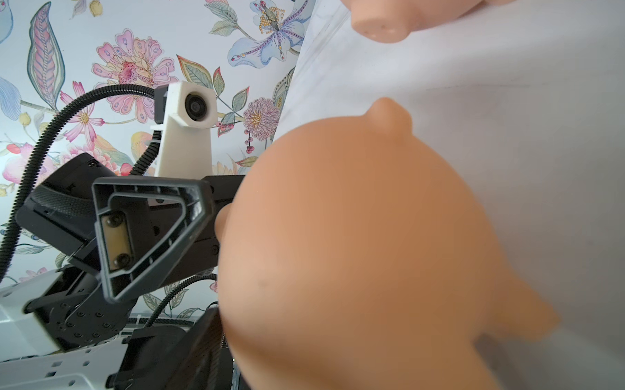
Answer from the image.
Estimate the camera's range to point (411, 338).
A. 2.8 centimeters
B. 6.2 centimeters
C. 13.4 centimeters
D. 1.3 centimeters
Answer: B. 6.2 centimeters
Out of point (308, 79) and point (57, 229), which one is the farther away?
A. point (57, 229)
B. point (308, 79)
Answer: B. point (308, 79)
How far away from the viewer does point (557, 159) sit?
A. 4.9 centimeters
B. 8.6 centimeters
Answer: B. 8.6 centimeters
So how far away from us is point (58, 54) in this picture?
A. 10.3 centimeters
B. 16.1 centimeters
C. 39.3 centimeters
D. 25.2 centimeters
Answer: C. 39.3 centimeters
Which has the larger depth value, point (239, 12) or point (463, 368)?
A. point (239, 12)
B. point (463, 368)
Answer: A. point (239, 12)
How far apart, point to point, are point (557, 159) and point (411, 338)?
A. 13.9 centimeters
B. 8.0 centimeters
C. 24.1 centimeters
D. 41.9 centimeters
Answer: B. 8.0 centimeters
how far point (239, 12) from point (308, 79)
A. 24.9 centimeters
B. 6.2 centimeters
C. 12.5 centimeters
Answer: A. 24.9 centimeters
